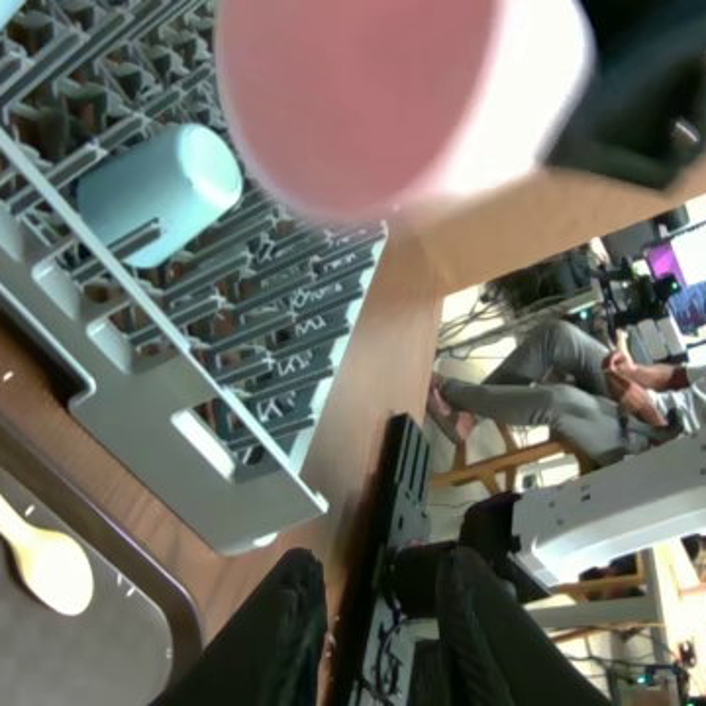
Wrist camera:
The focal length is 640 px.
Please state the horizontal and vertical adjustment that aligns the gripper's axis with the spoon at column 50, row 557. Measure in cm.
17 cm left and 17 cm down
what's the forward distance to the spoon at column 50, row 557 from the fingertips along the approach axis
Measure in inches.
7 in
